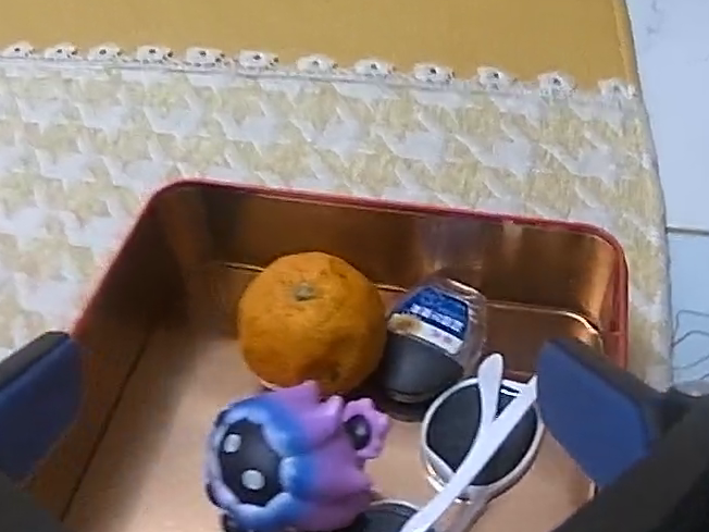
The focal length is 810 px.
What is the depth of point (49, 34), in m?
0.545
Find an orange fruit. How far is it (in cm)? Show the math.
Location: (309, 319)
Edges: (237, 310), (384, 332)
Size in the image = sqrt((384 - 237)^2 + (332 - 310)^2) = 149 px
Real size ≈ 5.2 cm
Distance = focal length * real size / size in the image = 810 * 5.2 / 149 = 28.3 cm
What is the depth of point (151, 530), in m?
0.270
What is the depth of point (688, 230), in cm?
35.8
